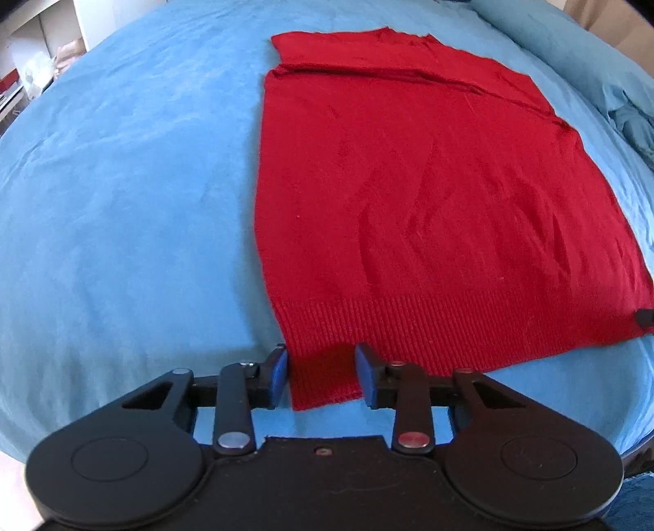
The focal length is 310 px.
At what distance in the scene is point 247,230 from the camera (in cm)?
18.2

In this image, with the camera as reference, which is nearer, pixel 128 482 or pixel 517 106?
pixel 128 482

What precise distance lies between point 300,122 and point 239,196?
9.5 centimetres

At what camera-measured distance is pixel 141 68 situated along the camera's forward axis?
0.296 meters

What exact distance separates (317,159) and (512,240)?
0.158 m

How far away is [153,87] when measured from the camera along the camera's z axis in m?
0.264

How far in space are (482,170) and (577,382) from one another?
189mm

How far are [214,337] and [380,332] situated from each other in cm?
8.8

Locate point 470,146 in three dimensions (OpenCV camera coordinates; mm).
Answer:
(133, -129, 238)

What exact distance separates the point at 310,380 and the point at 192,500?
0.345 ft

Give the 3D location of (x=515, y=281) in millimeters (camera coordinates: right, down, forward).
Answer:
(131, -3, 183)

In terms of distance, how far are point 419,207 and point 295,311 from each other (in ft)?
0.370

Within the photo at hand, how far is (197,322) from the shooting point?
0.154 m

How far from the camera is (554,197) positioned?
226 mm

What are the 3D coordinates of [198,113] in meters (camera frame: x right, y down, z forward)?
(-0.120, -0.161, 0.234)

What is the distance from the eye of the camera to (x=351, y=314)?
164mm

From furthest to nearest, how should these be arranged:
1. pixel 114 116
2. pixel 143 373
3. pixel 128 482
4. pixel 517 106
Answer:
pixel 517 106
pixel 114 116
pixel 143 373
pixel 128 482

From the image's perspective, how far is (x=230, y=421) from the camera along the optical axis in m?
0.068

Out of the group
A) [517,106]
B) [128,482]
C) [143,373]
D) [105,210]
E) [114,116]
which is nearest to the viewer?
[128,482]

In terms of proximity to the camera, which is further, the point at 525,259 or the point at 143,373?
the point at 525,259

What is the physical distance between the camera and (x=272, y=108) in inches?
9.43

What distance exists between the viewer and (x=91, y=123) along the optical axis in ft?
0.752

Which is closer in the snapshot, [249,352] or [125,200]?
[249,352]
